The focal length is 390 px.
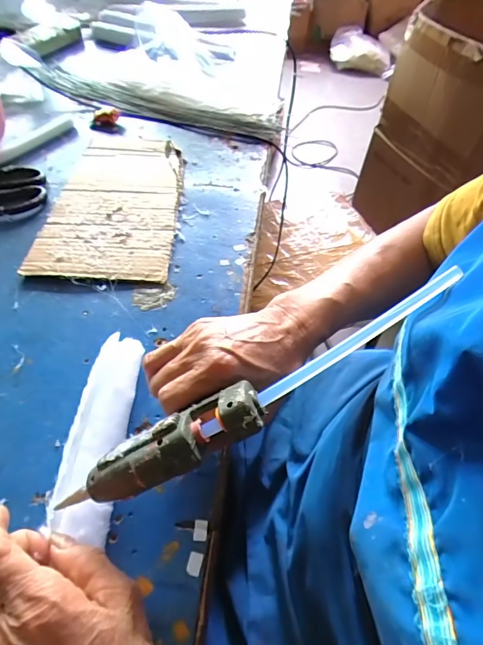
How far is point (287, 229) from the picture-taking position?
78.0 cm

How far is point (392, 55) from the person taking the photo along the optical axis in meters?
2.06

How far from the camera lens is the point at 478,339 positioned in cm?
14.7

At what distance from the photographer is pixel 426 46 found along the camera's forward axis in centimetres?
84.1

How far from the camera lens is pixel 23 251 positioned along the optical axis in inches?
16.12

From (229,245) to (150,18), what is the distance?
1.970ft

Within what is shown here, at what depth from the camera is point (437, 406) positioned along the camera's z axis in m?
0.17

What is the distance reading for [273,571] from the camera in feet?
0.97

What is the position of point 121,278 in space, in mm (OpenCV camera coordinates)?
(-120, -44, 386)

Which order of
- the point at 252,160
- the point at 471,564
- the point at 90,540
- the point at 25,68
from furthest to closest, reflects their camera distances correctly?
the point at 25,68, the point at 252,160, the point at 90,540, the point at 471,564

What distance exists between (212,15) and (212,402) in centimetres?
101.2

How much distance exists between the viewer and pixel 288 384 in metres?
0.22

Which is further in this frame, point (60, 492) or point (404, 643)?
point (60, 492)

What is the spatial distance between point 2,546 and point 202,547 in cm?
11.5

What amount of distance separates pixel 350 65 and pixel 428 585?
98.78 inches

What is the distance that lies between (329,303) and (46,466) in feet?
0.78

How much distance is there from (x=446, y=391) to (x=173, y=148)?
50.5 centimetres

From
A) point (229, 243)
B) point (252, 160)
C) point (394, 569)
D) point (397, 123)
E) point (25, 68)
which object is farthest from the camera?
point (397, 123)

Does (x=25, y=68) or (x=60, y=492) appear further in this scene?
(x=25, y=68)

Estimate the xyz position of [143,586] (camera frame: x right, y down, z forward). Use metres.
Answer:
(-0.059, 0.159, 0.232)

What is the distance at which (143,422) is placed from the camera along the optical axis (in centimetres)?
29.8

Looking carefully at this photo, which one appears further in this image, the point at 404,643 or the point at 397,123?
the point at 397,123

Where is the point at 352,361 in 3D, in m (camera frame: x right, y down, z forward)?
(0.113, 0.040, 0.392)
